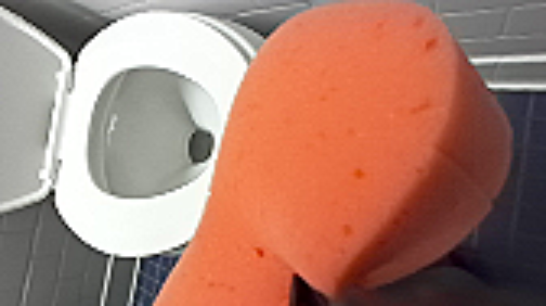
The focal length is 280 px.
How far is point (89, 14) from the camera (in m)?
0.604
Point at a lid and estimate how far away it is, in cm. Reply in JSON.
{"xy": [34, 60], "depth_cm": 51.2}
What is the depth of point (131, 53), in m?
0.456
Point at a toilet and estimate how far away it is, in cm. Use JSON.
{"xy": [112, 118], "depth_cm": 55.0}
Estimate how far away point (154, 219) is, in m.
0.411
